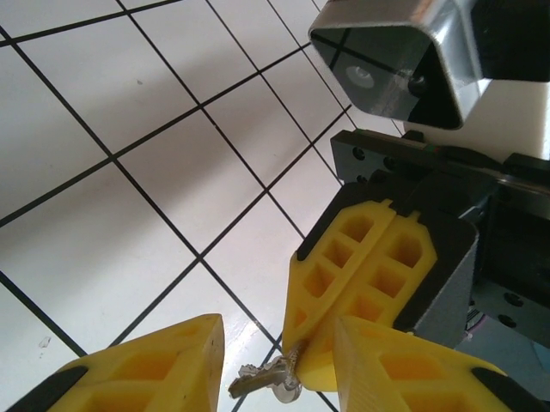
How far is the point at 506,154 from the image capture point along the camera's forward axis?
11.9 centimetres

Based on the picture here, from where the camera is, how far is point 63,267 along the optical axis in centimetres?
21.1

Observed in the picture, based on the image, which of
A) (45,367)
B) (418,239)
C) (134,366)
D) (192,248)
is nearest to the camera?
(134,366)

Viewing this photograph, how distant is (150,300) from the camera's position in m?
0.24

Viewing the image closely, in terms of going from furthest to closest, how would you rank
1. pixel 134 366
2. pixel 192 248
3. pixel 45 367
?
pixel 192 248
pixel 45 367
pixel 134 366

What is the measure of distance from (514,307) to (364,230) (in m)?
0.07

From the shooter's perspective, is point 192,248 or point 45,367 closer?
point 45,367

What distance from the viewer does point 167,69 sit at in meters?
0.30

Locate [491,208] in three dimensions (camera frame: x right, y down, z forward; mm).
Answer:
(73, 0, 112)

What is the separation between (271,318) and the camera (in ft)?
0.96

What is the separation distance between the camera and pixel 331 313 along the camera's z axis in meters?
0.11

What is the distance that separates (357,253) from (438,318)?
0.102 ft

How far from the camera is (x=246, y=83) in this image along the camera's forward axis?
359mm

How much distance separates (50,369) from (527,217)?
0.25m

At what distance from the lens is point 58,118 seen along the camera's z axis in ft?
0.77

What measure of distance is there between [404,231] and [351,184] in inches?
1.22

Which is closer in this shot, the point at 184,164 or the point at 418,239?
the point at 418,239

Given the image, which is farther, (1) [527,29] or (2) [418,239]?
(2) [418,239]

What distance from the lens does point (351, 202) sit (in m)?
0.13

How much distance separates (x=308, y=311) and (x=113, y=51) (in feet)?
0.89

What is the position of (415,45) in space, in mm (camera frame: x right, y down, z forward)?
(34, -39, 82)

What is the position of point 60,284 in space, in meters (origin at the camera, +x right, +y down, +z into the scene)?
(-0.131, 0.047, 0.208)

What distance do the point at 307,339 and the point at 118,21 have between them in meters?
0.30
